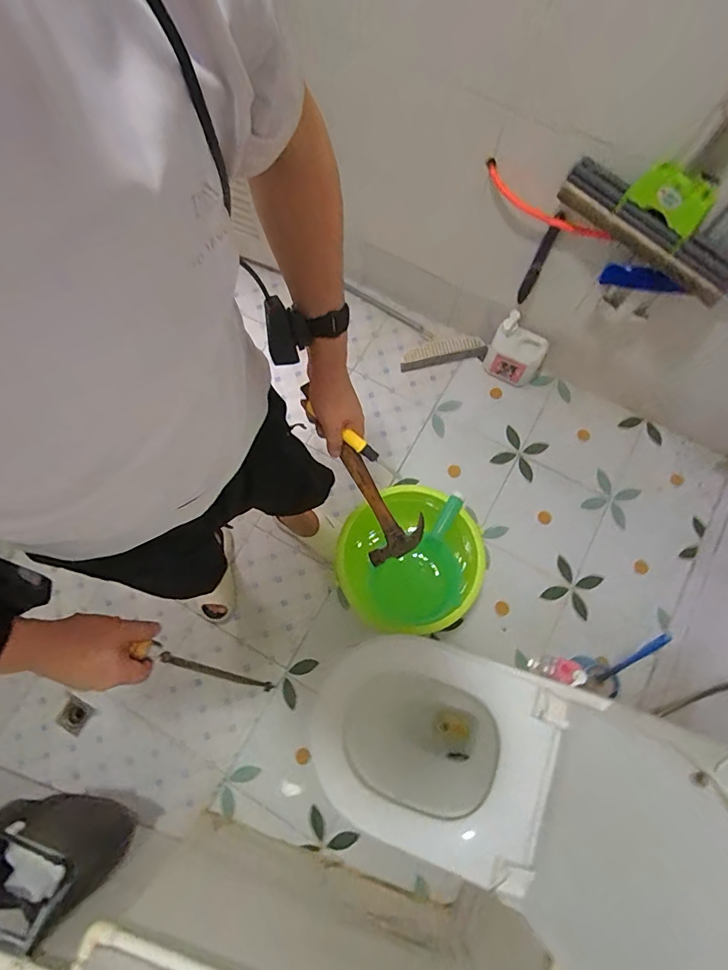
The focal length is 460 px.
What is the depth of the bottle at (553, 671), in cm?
111.0
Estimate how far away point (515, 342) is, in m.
1.32
